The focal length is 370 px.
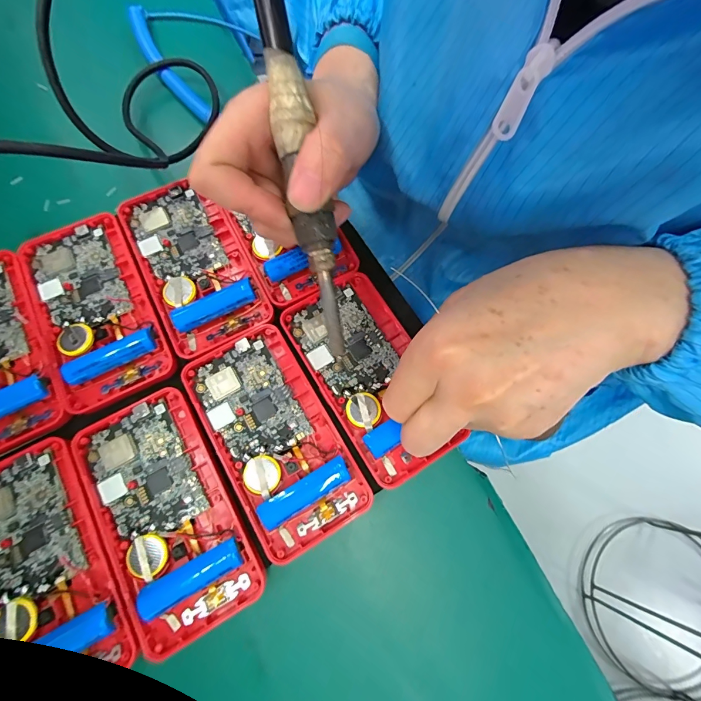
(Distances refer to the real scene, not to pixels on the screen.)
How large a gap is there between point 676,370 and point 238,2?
73.7cm

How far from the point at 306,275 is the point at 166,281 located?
0.088 metres

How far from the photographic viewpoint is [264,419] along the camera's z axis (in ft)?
0.689

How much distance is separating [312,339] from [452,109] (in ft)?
0.455

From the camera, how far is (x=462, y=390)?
0.143 m

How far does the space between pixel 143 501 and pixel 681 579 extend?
4.284 feet

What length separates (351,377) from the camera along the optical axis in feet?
0.718

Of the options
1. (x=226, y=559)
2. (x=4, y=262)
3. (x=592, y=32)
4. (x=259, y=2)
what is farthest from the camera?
(x=4, y=262)

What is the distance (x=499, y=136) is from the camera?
160 millimetres

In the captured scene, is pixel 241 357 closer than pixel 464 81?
No

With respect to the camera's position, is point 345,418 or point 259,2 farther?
point 345,418

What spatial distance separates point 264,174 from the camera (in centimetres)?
17.8

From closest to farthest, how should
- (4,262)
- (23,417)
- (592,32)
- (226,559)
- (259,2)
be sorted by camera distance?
(592,32), (259,2), (226,559), (23,417), (4,262)

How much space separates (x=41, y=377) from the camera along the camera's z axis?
0.206 metres

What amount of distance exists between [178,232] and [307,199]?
132 millimetres

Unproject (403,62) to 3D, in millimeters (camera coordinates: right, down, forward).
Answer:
(26, -144, 185)

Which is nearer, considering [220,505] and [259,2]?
[259,2]

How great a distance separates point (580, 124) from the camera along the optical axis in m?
0.140

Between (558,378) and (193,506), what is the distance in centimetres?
18.7

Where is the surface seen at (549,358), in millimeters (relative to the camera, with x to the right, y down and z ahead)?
(77, 3, 143)

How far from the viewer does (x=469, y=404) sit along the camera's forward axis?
0.469 ft

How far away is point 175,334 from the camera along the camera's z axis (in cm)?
22.1

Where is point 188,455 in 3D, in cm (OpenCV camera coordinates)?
(-8.9, 5.8, 20.2)
